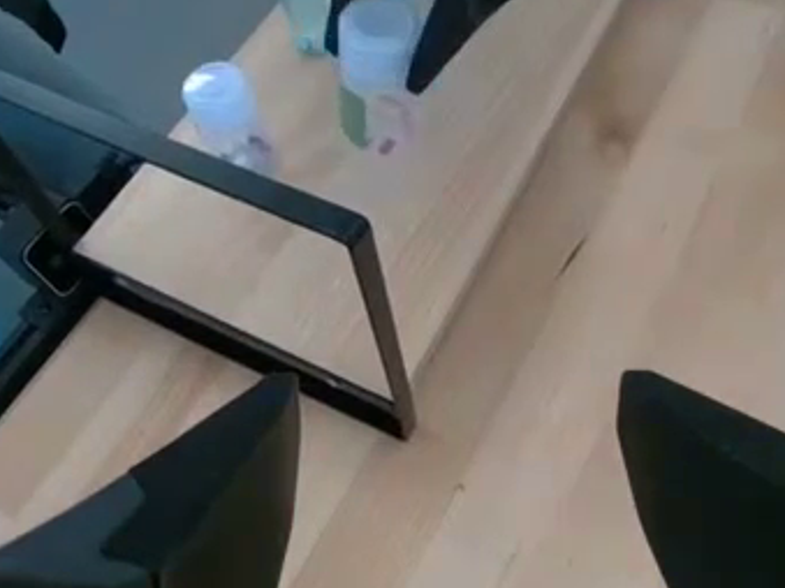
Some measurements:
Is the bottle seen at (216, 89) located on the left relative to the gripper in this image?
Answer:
yes
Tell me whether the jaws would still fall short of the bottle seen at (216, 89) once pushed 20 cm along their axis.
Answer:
yes
